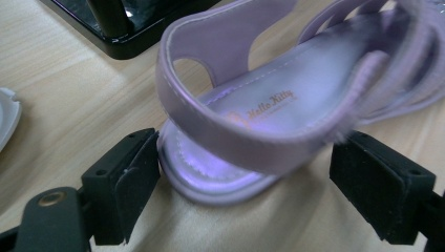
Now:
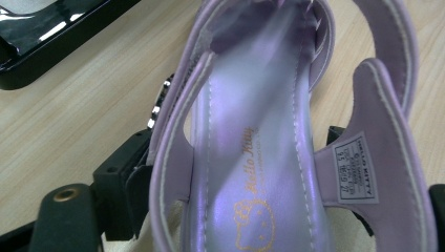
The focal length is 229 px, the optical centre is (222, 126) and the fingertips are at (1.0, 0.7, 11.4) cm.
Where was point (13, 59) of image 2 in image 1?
[129, 34]
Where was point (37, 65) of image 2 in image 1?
[144, 41]
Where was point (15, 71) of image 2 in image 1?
[129, 44]
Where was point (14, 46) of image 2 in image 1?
[133, 23]
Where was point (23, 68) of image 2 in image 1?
[136, 42]
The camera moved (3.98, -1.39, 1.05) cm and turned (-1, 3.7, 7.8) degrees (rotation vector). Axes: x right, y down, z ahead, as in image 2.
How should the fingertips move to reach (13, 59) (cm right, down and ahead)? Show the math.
Match in image 1: (129, 34)
Lens distortion: small
Without the rotation = (129, 34) rotated by (1, -3.7, -7.8) degrees = (98, 41)
Disparity in x = 98 - 13 = 85 px
Pixels from centre = 98 - 222 = -124 px
Depth = (focal length * move right - pixels from centre * move ahead) / disparity = (229 * 3.98 - (-124) * 1.05) / 85 = (911.42 - (-130.2)) / 85 = 1041.62 / 85 = 12.3 cm
Right of the camera ~ -11.4 cm
Down from the camera ~ -3.6 cm
Offset = (right, down, depth) - fingertips = (-11.4, -3.6, 12.3) - (1.0, 0.7, 11.4) = (-12.4, -4.3, 0.9) cm
If I closed now, would that point be between the fingertips? no
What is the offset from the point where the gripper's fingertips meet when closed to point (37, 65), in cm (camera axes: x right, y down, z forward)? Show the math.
Match in image 1: (144, 41)
Lens distortion: small
Without the rotation = (144, 41) rotated by (1, -3.7, -7.8) degrees = (115, 47)
Disparity in x = 115 - 37 = 78 px
Pixels from centre = 115 - 222 = -107 px
Depth = (focal length * move right - pixels from centre * move ahead) / disparity = (229 * 3.98 - (-107) * 1.05) / 78 = (911.42 - (-112.35)) / 78 = 1023.77 / 78 = 13.1 cm
Right of the camera ~ -10.8 cm
Down from the camera ~ -3.5 cm
Offset = (right, down, depth) - fingertips = (-10.8, -3.5, 13.1) - (1.0, 0.7, 11.4) = (-11.8, -4.2, 1.7) cm
If I closed now, would that point be between the fingertips? no
